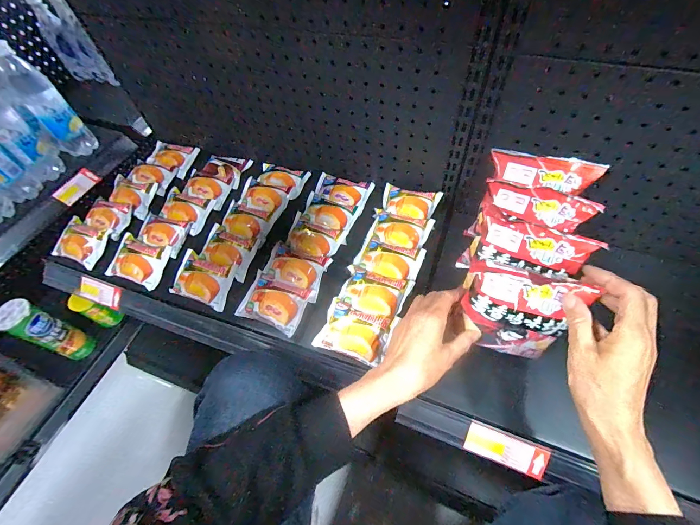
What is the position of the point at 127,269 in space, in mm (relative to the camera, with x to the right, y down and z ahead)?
(-370, 11, 540)

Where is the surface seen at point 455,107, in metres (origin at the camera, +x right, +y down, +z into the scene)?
(0.150, -0.222, 0.464)

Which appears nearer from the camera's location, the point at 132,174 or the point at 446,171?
the point at 446,171

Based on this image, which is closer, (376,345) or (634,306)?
(634,306)

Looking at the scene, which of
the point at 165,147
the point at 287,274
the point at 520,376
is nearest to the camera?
the point at 520,376

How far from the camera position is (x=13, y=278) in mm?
645

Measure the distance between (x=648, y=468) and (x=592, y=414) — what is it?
4.9 cm

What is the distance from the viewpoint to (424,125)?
0.50 meters

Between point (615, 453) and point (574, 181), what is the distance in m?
0.32

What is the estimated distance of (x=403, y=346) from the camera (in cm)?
36.6

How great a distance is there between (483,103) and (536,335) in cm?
30.8

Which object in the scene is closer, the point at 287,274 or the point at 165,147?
the point at 287,274

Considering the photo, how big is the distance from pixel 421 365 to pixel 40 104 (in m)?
0.83

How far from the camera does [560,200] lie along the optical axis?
0.41 meters

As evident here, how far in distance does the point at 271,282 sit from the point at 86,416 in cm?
68.6

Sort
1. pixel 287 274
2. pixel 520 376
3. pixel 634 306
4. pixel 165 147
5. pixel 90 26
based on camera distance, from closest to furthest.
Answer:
pixel 634 306 < pixel 520 376 < pixel 287 274 < pixel 90 26 < pixel 165 147

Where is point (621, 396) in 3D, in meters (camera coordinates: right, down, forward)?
(0.235, 0.116, 0.282)

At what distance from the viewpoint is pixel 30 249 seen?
2.138ft

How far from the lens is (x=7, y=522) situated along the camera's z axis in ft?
2.24

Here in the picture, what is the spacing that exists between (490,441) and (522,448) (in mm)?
37

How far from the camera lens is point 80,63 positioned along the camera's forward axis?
2.872ft

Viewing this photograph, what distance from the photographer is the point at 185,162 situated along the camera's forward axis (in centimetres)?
69.1

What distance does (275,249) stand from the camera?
53.1cm
